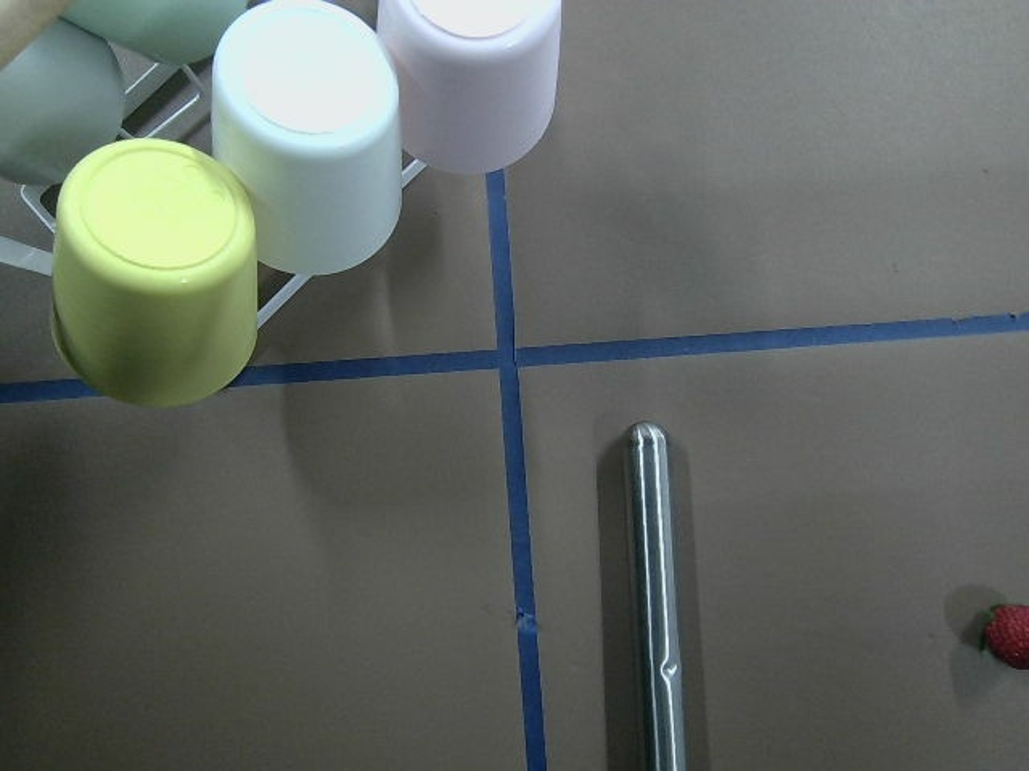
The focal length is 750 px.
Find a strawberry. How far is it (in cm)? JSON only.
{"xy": [1005, 635], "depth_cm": 36.8}
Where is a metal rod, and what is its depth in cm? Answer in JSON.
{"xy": [648, 442], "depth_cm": 36.8}
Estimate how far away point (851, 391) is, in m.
0.387
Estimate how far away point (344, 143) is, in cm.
23.6
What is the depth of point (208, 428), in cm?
38.0
